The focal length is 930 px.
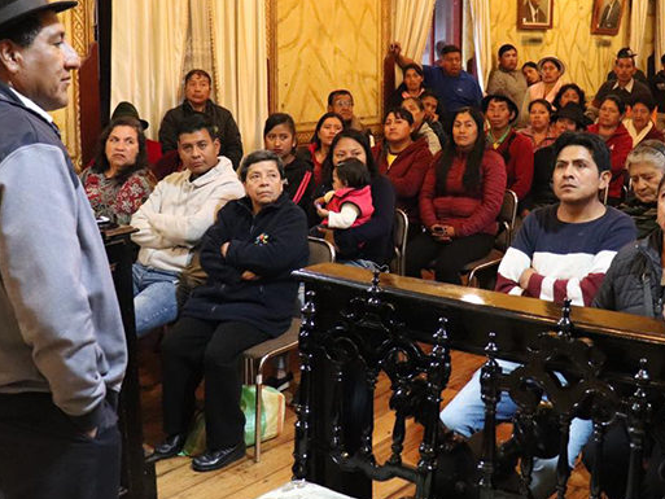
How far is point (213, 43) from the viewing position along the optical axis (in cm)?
667

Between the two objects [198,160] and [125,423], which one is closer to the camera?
[125,423]

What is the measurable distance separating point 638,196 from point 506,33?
6.35 meters

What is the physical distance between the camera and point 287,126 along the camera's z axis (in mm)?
5666

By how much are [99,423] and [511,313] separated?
2.70 feet

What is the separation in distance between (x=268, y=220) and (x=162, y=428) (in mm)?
975

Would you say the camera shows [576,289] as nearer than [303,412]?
No

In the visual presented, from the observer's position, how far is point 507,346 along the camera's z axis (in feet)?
5.89

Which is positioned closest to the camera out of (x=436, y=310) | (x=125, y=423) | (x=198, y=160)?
(x=436, y=310)

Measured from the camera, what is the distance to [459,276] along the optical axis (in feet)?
16.5

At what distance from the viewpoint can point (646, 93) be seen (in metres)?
7.07

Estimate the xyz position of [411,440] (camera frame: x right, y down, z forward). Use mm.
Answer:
(320, 769, 3772)

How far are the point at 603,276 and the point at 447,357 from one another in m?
1.43

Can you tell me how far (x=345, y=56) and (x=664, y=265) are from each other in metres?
5.40

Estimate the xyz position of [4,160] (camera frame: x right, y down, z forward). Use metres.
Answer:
(-0.59, -0.16, 1.73)

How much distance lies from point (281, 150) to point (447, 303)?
3.94 metres

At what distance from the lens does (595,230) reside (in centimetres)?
318

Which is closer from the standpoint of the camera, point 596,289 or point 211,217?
point 596,289

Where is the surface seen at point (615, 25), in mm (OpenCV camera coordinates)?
(3826, -3038, 12446)

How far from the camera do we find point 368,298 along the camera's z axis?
1966 mm

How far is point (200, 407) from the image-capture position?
3917mm

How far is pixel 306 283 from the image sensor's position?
2.09 metres

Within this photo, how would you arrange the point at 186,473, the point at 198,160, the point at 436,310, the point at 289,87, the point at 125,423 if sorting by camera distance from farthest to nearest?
the point at 289,87 > the point at 198,160 > the point at 186,473 > the point at 125,423 > the point at 436,310
